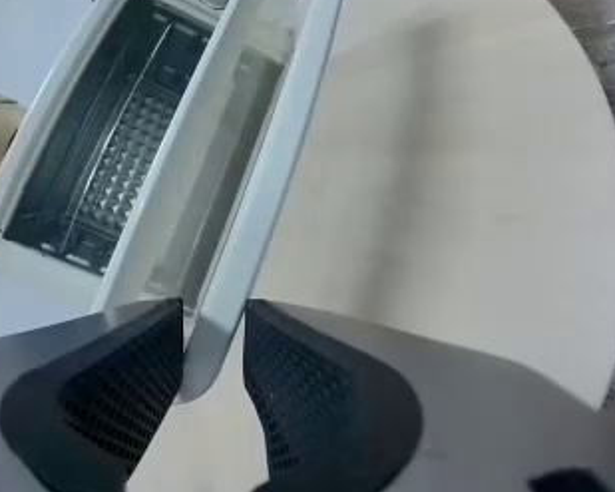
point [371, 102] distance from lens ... 0.235 meters
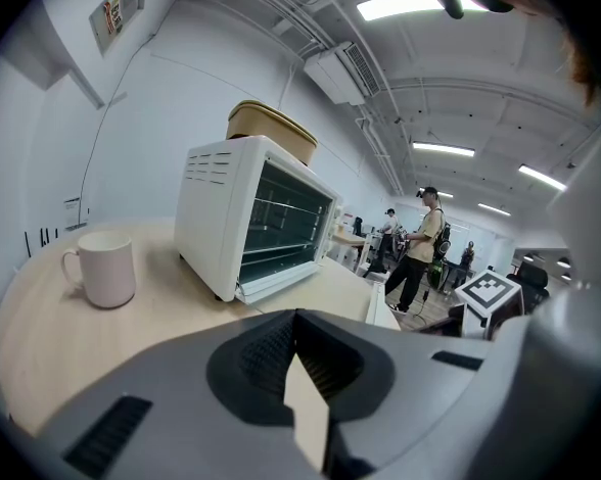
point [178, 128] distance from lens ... 1.019 meters
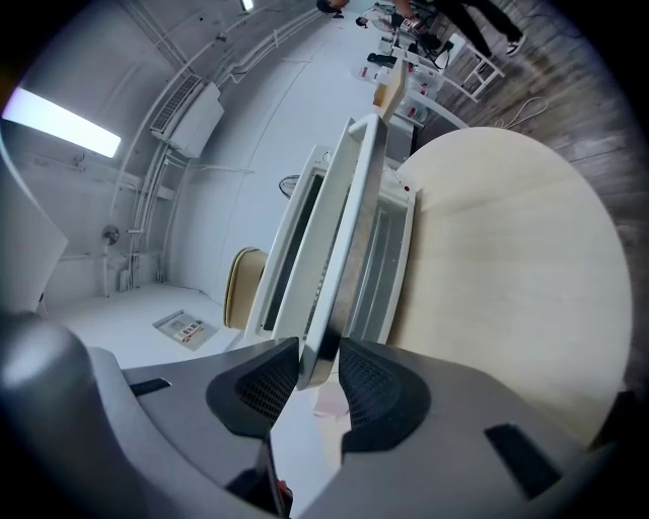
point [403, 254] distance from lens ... 0.278 meters
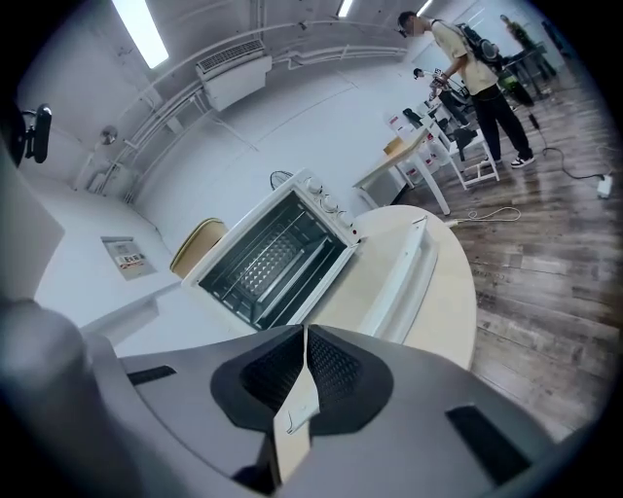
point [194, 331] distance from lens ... 1.080 meters
